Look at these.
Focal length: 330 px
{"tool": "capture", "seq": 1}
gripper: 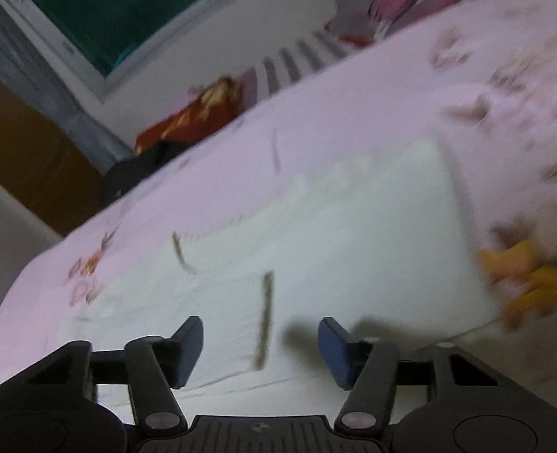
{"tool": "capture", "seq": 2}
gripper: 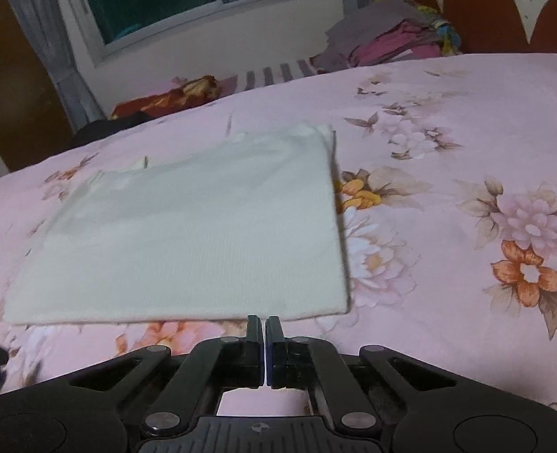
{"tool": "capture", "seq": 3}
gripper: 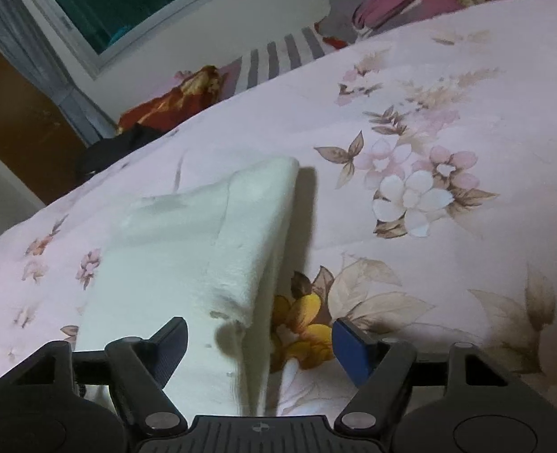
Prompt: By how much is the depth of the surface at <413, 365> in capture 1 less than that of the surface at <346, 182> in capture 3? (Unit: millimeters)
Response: 184 mm

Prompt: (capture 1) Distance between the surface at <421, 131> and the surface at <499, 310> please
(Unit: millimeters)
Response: 178 mm

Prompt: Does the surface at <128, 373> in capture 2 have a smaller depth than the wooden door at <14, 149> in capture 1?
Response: Yes

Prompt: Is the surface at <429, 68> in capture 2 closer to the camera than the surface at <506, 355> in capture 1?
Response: No

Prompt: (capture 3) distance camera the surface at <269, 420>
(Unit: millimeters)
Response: 58 mm

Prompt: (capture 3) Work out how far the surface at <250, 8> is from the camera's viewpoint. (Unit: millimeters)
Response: 1521 mm

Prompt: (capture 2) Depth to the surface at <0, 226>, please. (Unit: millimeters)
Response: 473 mm

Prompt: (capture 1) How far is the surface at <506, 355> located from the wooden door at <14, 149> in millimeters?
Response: 2605 mm

